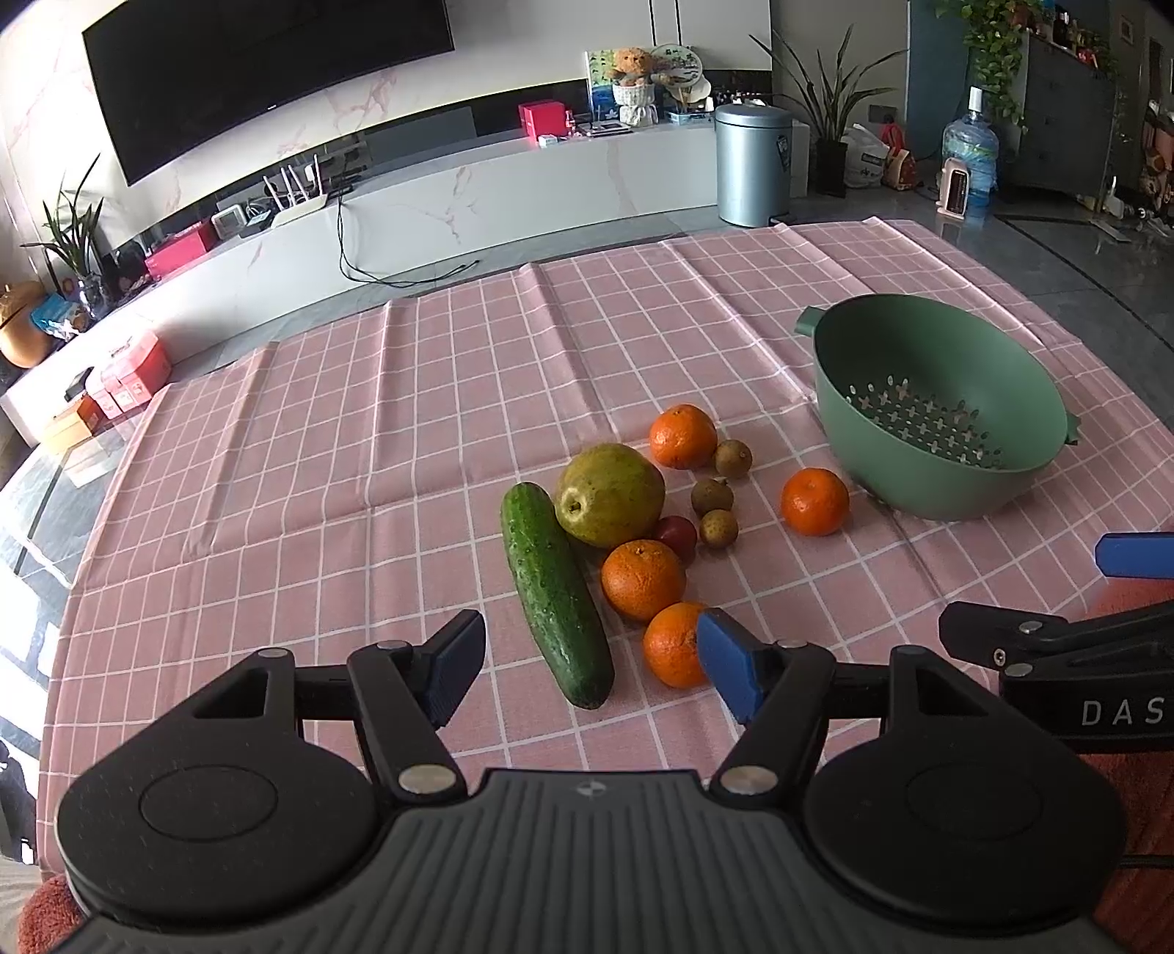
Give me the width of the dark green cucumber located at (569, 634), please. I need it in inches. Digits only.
1.4
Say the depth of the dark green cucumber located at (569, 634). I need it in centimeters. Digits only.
26.9
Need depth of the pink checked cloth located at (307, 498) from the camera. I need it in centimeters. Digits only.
39.8
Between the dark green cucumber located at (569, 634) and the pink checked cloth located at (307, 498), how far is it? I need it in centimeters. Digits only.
25.9
